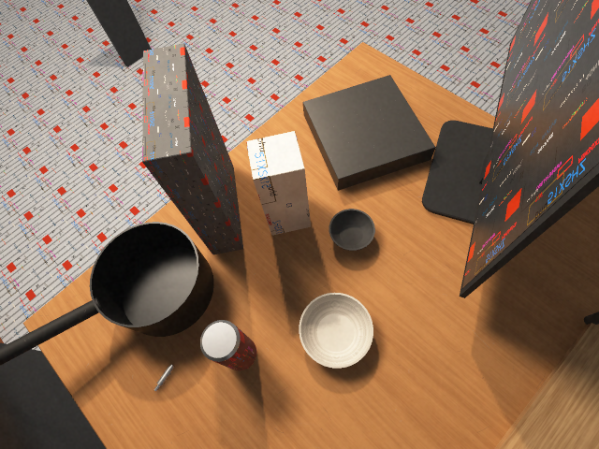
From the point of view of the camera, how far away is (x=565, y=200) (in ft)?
1.01

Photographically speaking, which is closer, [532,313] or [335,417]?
[335,417]

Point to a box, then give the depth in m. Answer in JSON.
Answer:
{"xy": [367, 132], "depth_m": 0.741}

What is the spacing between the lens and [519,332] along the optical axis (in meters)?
0.60

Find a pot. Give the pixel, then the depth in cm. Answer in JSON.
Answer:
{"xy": [138, 286], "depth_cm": 67.7}

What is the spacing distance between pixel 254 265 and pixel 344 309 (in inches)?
6.99

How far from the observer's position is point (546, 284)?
2.070 feet

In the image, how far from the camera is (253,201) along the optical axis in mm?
740

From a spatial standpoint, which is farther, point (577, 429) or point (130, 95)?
point (130, 95)

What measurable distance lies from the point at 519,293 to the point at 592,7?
41.8cm

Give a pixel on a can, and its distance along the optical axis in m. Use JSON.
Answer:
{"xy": [227, 345], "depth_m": 0.495}

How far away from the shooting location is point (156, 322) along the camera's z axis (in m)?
0.55

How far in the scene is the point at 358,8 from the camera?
237.8 cm

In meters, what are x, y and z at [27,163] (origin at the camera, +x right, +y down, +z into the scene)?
(-1.442, -0.325, 2.037)

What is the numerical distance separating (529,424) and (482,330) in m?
0.14

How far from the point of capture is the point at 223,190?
600mm

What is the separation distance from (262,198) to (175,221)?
0.778 feet

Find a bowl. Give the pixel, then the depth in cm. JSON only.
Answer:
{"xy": [352, 229], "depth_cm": 69.5}

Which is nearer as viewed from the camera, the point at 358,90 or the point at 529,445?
the point at 529,445

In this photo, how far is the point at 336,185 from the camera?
733mm

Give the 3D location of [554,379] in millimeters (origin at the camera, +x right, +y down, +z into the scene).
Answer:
(370, 225, 557)
